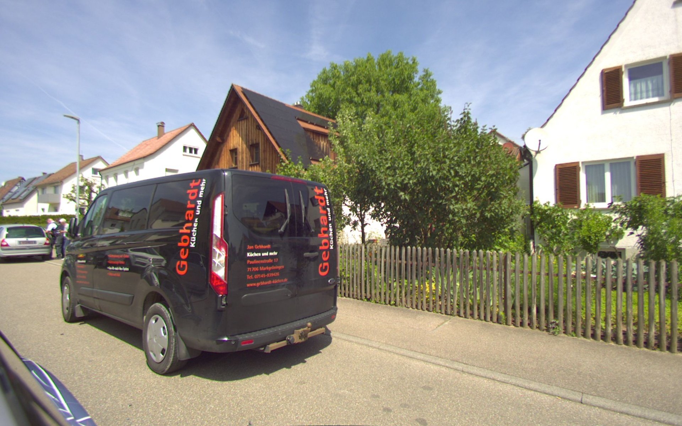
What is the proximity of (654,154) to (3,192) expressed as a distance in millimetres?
88658

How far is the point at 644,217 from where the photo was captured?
880cm

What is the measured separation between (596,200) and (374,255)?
28.8ft

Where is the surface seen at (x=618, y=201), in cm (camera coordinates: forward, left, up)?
(1064, -849, 30)

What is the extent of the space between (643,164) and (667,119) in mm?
1293

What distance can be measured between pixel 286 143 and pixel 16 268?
484 inches

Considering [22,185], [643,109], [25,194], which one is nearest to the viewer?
[643,109]

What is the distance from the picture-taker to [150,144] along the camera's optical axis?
124 ft

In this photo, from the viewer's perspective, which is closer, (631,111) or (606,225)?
(606,225)

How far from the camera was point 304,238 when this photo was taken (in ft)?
12.1

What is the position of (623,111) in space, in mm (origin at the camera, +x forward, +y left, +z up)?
(10373, -8428, 2854)

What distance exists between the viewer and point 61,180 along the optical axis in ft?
150

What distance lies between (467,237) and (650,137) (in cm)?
681

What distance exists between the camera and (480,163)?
6049mm

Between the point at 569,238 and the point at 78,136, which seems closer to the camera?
the point at 569,238

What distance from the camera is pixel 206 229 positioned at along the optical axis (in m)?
3.17

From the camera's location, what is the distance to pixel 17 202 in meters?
53.4

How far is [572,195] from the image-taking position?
36.3 feet

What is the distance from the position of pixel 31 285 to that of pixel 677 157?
1692cm

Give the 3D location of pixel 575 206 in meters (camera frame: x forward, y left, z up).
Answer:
(11.00, -7.46, 0.17)

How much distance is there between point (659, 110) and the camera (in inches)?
389

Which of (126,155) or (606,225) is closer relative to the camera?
(606,225)

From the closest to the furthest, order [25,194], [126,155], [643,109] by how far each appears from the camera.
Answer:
[643,109] < [126,155] < [25,194]
